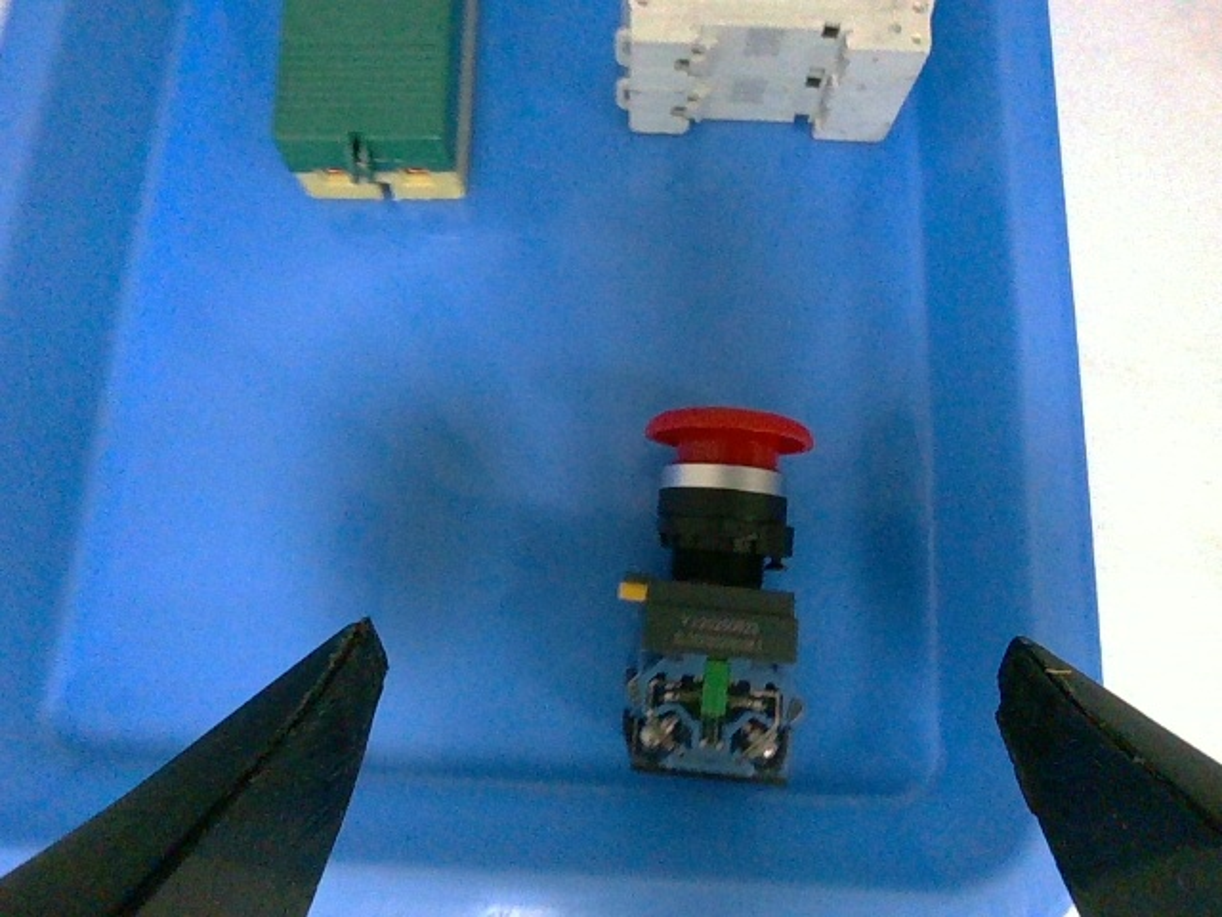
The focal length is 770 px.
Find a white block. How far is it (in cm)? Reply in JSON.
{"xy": [772, 69], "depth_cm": 19.4}
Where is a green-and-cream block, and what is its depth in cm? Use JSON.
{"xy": [373, 96], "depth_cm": 18.4}
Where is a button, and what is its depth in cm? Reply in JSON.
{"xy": [716, 575], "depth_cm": 15.8}
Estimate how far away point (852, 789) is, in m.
0.176
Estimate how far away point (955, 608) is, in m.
0.182
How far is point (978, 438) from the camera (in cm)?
18.2
